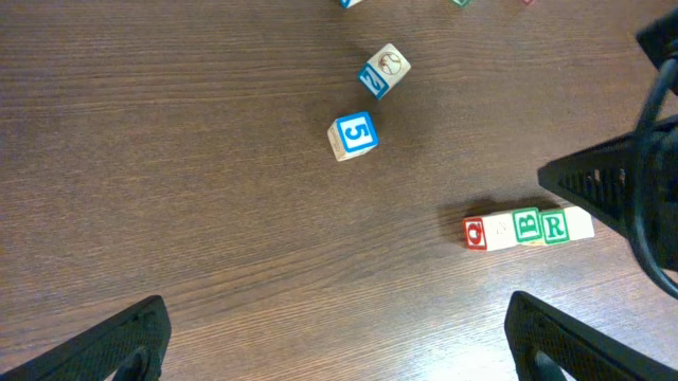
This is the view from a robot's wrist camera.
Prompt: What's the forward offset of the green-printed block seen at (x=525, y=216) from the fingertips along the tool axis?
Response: About 0.196 m.

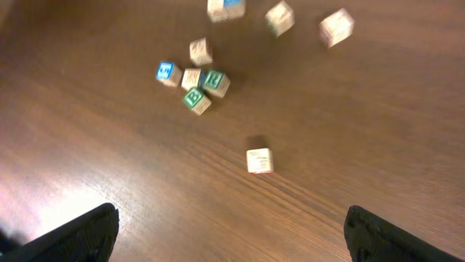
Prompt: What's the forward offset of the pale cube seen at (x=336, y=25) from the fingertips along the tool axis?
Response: About 0.300 m.

